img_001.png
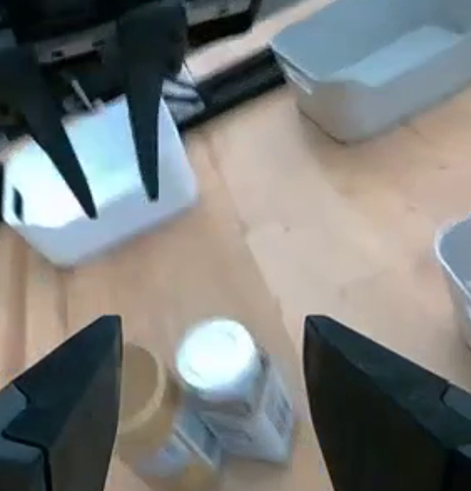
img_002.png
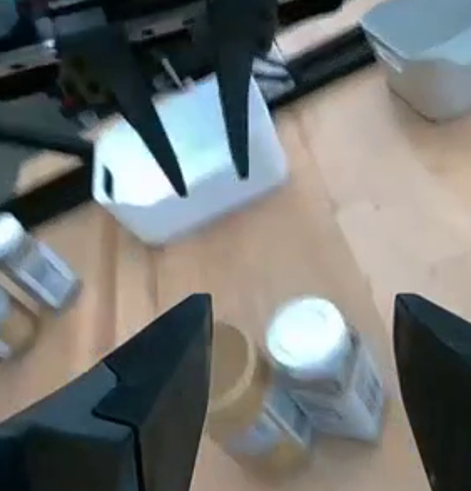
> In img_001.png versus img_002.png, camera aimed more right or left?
right
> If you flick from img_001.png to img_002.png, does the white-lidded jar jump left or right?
right
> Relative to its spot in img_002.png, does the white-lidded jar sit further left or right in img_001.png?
left
